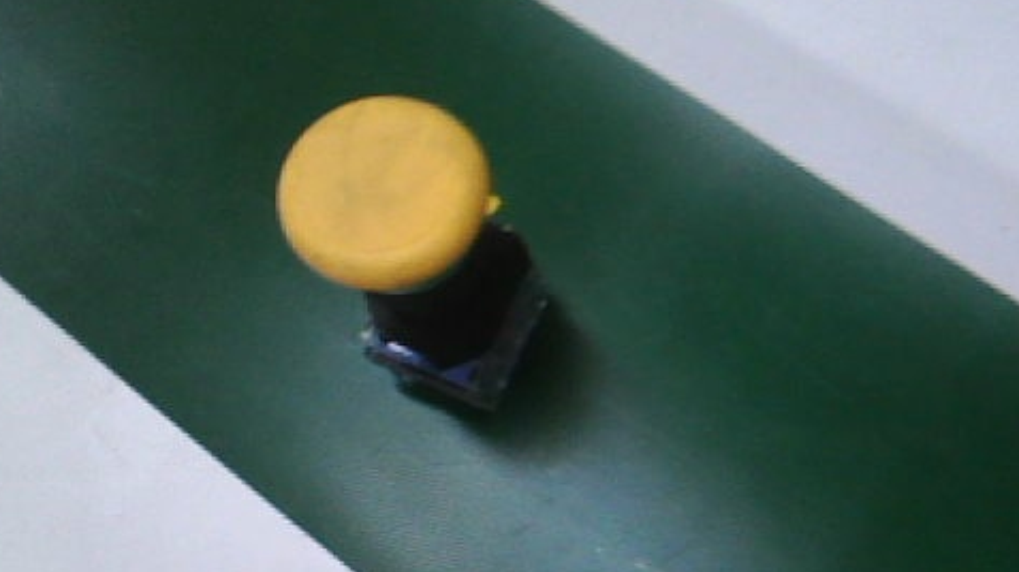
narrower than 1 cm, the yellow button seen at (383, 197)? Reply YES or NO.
NO
